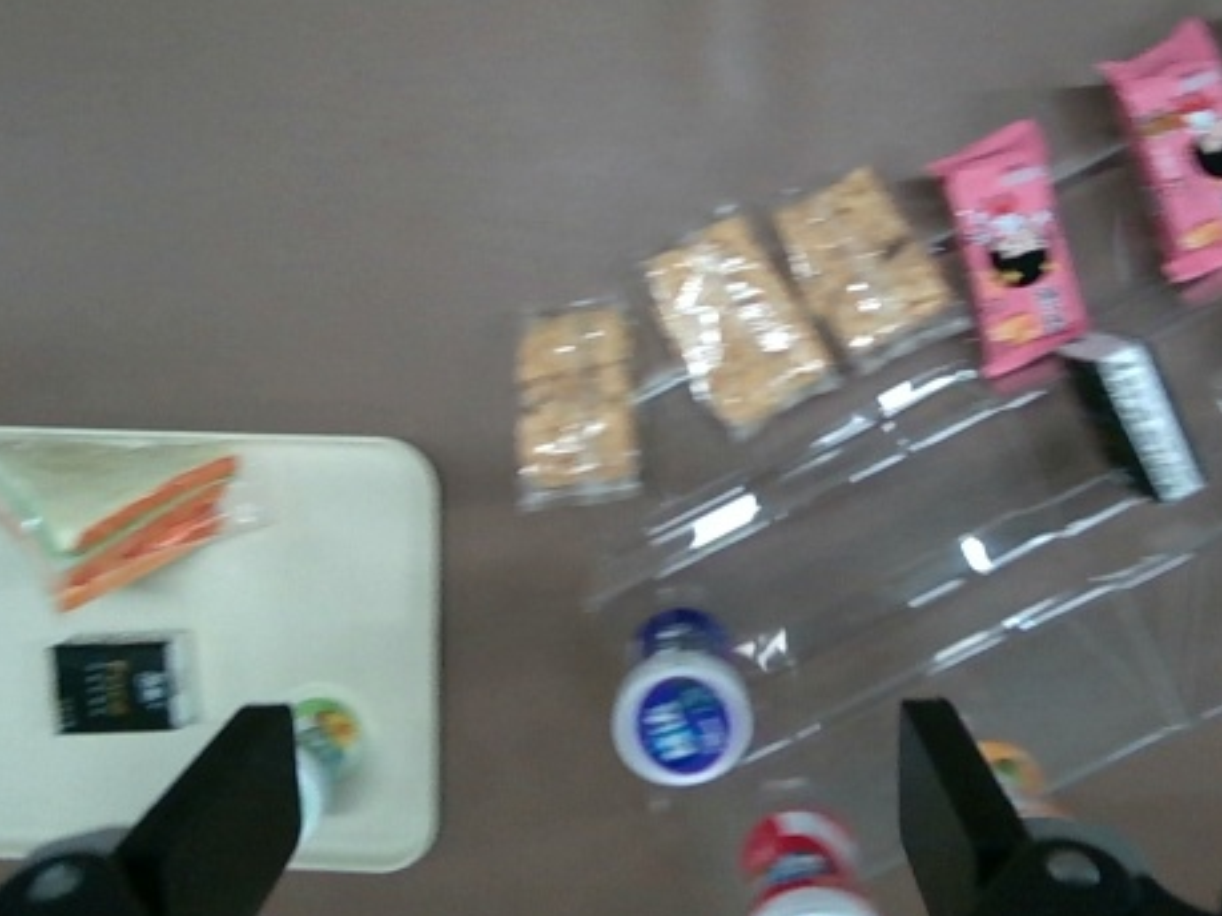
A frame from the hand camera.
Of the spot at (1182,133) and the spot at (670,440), the spot at (1182,133) is higher.
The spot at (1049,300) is 0.06 metres above the work surface.
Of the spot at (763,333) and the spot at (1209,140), the spot at (763,333) is lower.
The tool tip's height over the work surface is 0.45 metres.
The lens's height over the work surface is 0.60 metres.
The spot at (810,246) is 0.03 metres above the work surface.
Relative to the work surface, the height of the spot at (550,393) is 0.04 metres.
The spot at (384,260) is 0.00 metres above the work surface.
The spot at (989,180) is 0.06 metres above the work surface.
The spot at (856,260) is 0.04 metres above the work surface.
